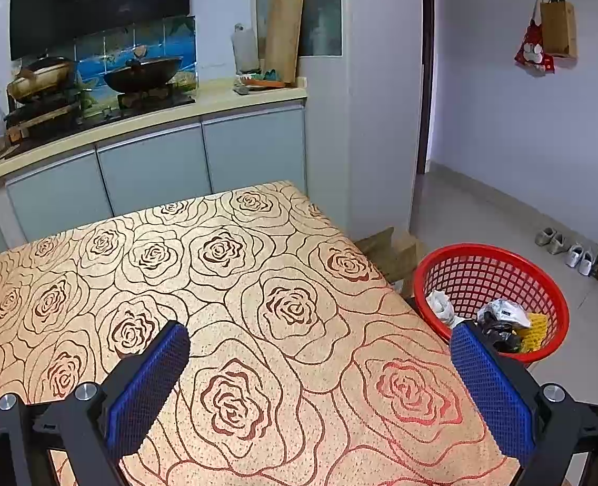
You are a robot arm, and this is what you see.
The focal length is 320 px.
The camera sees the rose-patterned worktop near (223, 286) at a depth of three hundred sixty-six millimetres.
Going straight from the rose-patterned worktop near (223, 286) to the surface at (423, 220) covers one thousand six hundred sixty-one millimetres.
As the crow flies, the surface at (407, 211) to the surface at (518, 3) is one thousand five hundred sixty-one millimetres.
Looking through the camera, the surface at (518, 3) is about one thousand one hundred ninety-nine millimetres away.
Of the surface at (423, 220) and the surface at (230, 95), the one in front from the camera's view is the surface at (230, 95).
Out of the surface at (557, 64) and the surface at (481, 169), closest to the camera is the surface at (557, 64).
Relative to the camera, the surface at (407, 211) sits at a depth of one thousand two hundred fifty-three millimetres.
